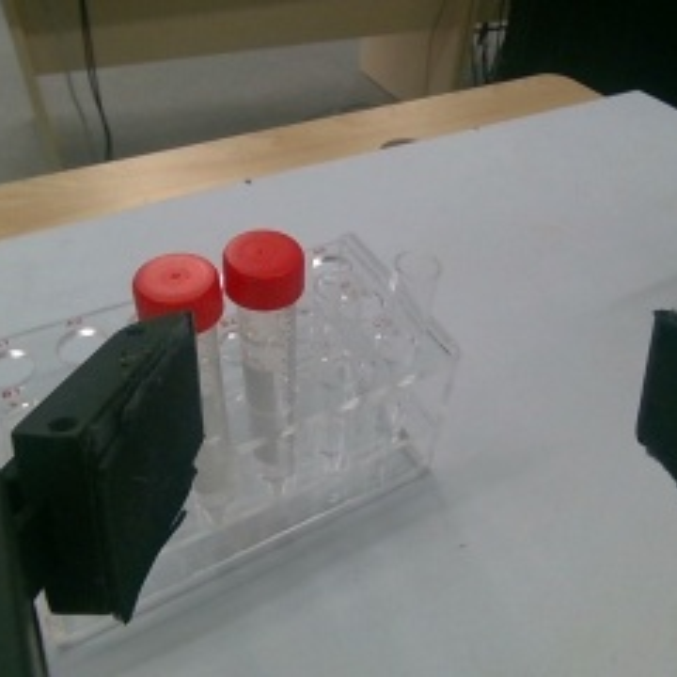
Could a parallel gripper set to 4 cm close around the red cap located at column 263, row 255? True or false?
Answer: true
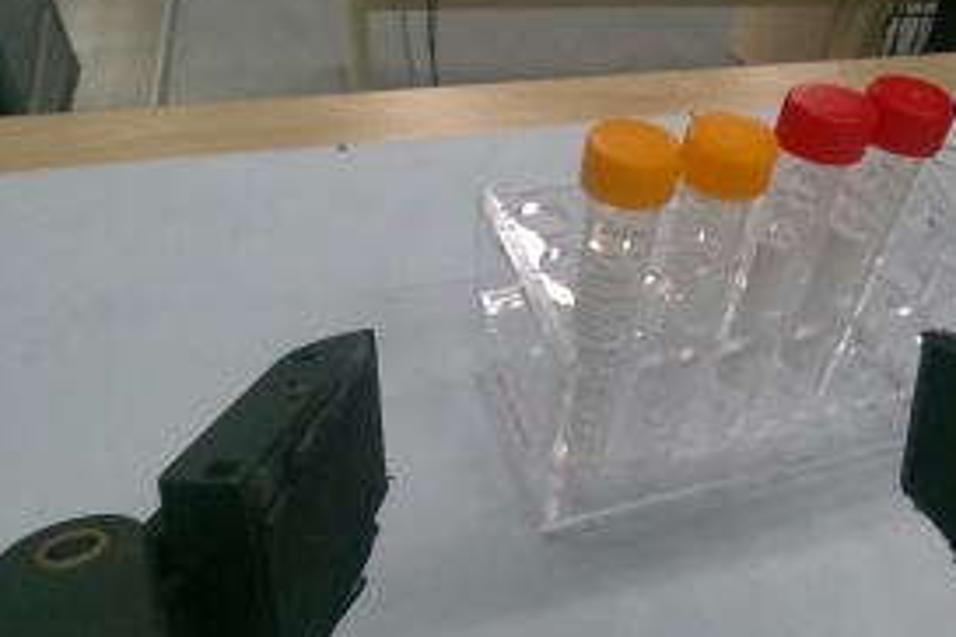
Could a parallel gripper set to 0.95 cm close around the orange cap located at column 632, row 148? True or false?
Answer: false
